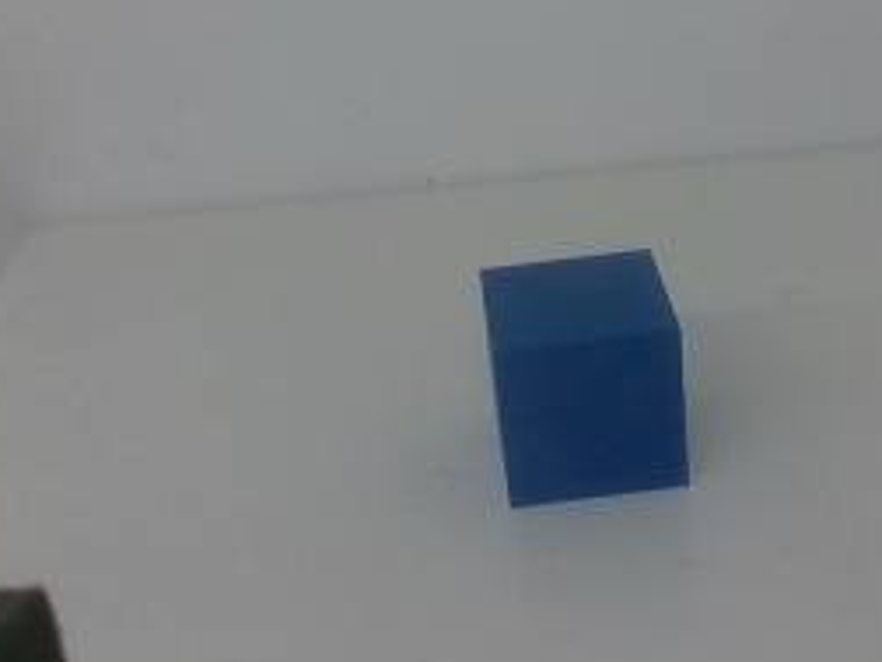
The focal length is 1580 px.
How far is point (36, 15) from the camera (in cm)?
60.8
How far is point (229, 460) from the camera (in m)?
0.48
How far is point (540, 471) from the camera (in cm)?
43.6
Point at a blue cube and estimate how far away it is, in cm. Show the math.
Pixel: (586, 331)
Opposite edges: (575, 262), (603, 495)
Size in pixels = √((603 - 575)² + (495 - 262)²) = 235 px
Physical size ≈ 6.5 cm
Depth = focal length · physical size / size in pixels = 1580 · 6.5 / 235 = 43.7 cm
